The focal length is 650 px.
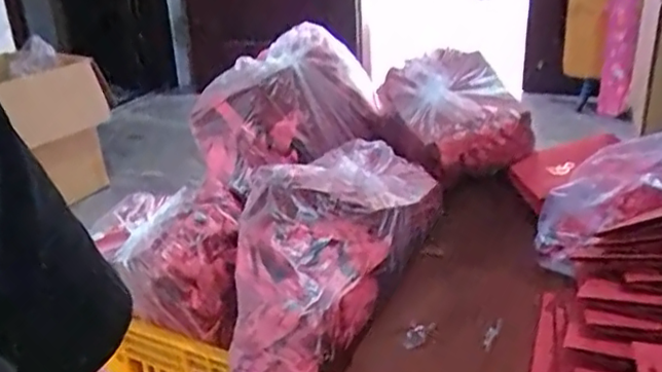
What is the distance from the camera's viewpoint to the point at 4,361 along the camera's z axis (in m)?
0.225

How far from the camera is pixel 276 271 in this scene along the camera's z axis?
62.6cm

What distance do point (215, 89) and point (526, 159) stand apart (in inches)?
15.31

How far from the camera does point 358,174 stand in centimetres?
64.9

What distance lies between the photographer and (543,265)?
622 millimetres

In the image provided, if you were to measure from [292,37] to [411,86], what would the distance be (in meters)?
0.167

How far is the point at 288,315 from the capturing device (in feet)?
2.020

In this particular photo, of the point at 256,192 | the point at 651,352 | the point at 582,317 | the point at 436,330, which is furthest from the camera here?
the point at 256,192

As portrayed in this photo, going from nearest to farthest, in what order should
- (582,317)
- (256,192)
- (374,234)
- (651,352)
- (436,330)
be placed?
(651,352), (582,317), (436,330), (374,234), (256,192)

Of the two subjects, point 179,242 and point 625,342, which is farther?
point 179,242

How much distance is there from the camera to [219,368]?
71.9 cm

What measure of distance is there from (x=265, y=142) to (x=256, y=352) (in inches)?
10.29

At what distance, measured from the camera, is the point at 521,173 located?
771mm

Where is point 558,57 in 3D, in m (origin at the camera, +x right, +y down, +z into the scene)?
(0.950, -0.538, 2.714)

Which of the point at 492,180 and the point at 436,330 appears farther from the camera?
the point at 492,180

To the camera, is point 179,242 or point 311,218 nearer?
point 311,218

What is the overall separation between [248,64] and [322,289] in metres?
0.330

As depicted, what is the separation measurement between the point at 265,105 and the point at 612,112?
223.4 cm

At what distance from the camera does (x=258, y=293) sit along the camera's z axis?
25.17 inches

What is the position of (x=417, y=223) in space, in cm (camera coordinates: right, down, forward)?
(9.2, 4.0, 68.8)

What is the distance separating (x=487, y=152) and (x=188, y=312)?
1.279 feet

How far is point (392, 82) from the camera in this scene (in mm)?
882

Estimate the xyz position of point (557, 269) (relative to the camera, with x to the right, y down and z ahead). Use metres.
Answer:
(0.214, 0.079, 0.615)
